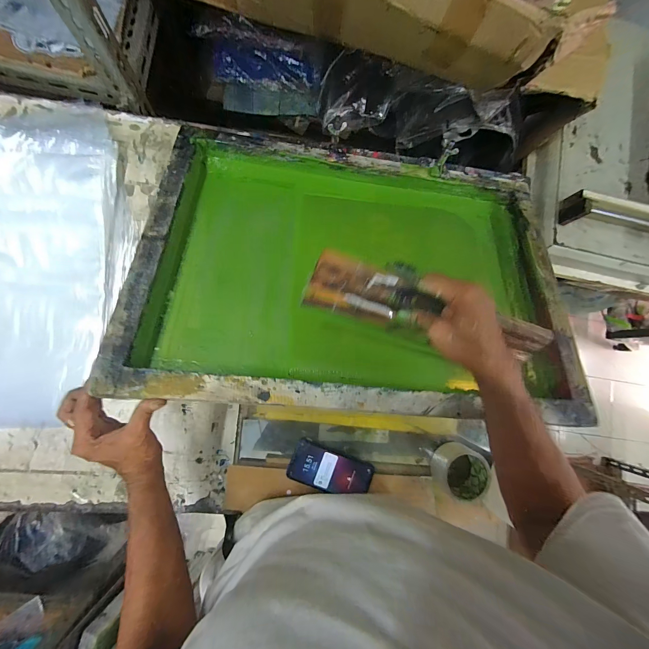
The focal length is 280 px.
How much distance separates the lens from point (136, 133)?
0.526 metres

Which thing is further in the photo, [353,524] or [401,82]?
[401,82]

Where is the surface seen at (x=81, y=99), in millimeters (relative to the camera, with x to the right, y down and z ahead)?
(-452, -418, 526)

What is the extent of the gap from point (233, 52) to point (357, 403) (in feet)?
2.681

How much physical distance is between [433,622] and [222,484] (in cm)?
41.3

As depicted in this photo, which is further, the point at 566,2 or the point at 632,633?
the point at 566,2

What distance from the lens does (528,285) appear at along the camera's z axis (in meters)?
0.495

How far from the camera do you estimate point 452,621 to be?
7.24 inches

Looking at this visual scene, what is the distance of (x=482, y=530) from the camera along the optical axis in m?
0.538

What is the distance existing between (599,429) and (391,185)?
1.933 metres

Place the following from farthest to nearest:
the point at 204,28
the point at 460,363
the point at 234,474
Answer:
the point at 204,28
the point at 234,474
the point at 460,363

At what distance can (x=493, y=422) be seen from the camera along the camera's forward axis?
324mm

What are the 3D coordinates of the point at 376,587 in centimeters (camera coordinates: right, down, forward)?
(4.0, 19.9, 21.4)

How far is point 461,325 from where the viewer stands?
10.98 inches

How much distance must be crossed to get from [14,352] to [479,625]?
0.699 metres

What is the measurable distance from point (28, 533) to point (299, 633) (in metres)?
1.344

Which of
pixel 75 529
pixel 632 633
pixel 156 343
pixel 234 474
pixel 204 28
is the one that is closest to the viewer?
pixel 632 633

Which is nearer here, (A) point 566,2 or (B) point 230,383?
(B) point 230,383

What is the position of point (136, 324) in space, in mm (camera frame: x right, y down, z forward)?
(-240, 0, 360)

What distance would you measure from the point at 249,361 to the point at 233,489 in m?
0.260

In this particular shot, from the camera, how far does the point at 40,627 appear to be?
726 mm

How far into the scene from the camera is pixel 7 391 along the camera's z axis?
47.0 cm

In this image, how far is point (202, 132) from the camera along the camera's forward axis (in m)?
0.491
